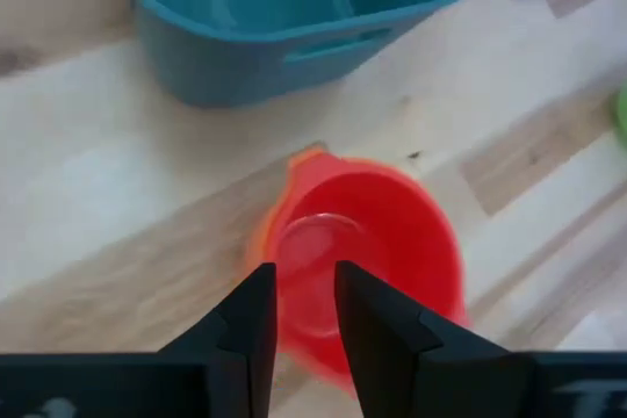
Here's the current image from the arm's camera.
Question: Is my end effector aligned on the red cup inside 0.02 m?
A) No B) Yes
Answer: A

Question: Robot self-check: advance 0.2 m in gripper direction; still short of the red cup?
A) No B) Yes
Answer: A

